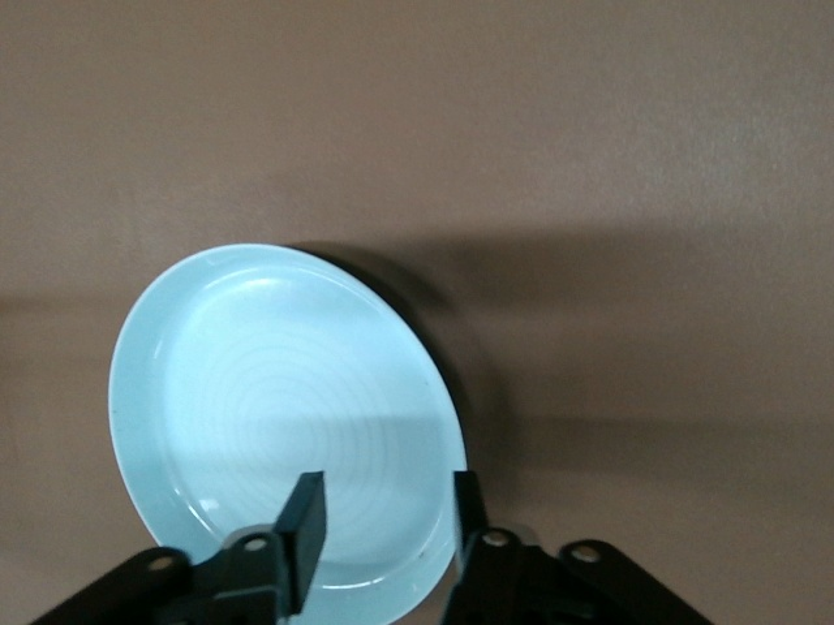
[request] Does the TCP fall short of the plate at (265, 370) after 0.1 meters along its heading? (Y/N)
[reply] N
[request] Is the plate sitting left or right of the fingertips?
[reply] left
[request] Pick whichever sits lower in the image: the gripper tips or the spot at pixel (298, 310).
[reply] the gripper tips
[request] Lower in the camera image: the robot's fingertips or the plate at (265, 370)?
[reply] the robot's fingertips
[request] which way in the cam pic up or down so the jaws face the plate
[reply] up
